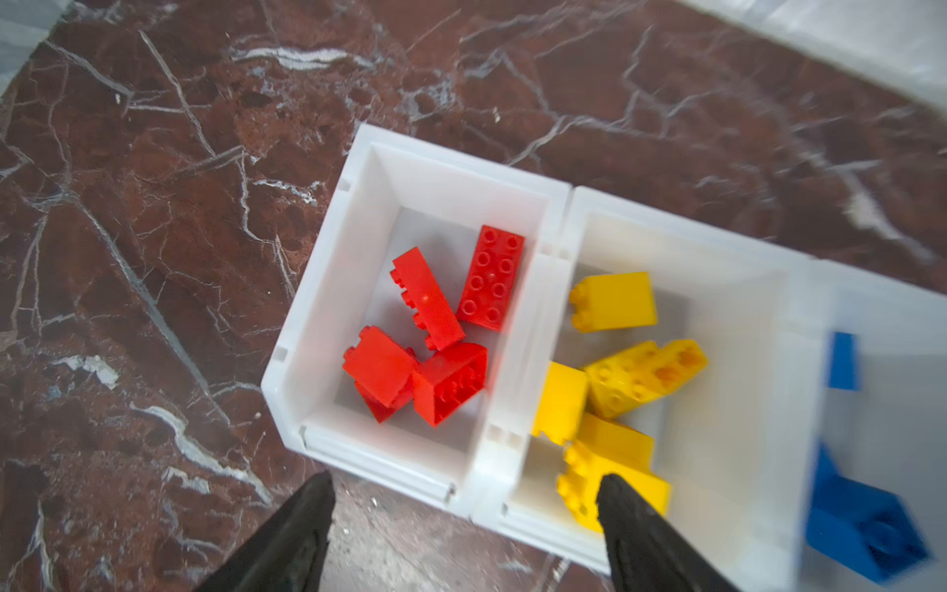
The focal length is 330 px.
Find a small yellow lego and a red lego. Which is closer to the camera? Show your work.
Small yellow lego: at (626, 451), depth ≈ 19.4 cm
Red lego: at (412, 276), depth ≈ 21.7 cm
Comparison: 19.4 < 21.7
Closer to the camera: small yellow lego
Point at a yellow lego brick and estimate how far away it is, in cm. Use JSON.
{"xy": [613, 301], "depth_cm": 20.9}
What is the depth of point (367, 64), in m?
0.281
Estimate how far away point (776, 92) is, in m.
0.262
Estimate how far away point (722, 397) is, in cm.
18.1
